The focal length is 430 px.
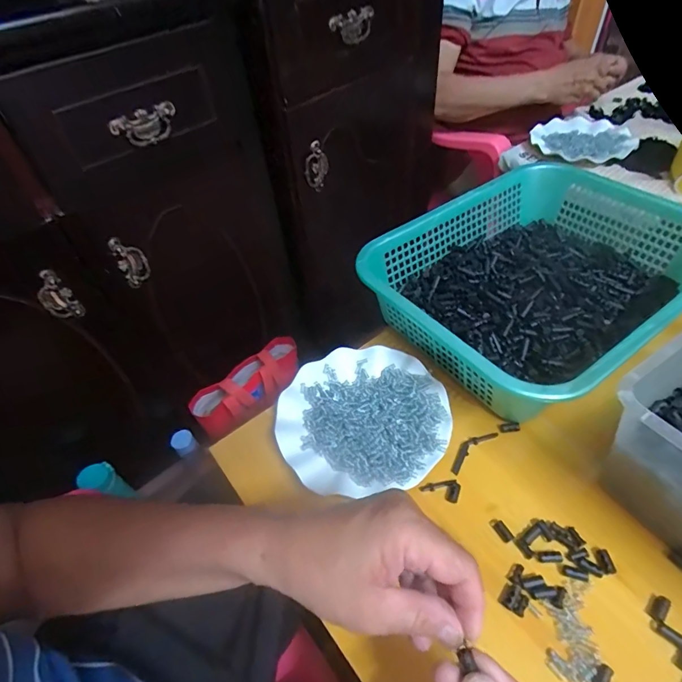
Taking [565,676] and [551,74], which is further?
[551,74]

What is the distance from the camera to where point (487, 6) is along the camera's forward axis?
2.922ft

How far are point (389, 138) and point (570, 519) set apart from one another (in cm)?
70.1

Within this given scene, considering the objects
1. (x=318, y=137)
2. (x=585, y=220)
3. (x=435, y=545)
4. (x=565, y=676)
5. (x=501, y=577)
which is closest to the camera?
(x=435, y=545)

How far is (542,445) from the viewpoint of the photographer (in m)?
0.44

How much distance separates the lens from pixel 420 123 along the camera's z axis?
2.867 ft

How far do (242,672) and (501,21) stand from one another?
1.21 metres

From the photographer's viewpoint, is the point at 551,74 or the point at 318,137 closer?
the point at 318,137

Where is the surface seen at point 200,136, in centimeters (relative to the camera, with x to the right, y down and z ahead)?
(-20.2, -29.5, 61.8)

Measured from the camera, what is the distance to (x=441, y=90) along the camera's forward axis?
2.920ft

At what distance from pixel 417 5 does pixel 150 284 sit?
0.64 metres

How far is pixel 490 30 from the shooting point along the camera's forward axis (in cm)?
92.7

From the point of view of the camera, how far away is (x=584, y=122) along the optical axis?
90.0 cm

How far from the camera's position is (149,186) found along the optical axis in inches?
24.01

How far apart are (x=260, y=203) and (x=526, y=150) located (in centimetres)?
54.4

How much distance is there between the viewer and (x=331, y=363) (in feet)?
1.70

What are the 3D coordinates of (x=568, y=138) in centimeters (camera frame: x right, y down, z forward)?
(45.7, -40.7, 86.5)

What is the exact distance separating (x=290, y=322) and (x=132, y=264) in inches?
15.56

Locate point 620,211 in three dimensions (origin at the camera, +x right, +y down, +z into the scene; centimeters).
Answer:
(39.1, -18.1, 60.2)

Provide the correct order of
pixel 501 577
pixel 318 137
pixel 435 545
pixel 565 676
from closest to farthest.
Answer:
pixel 435 545
pixel 565 676
pixel 501 577
pixel 318 137

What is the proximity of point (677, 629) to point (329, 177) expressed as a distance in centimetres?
74.4

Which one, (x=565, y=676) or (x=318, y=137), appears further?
(x=318, y=137)

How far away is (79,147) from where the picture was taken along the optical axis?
0.53 m
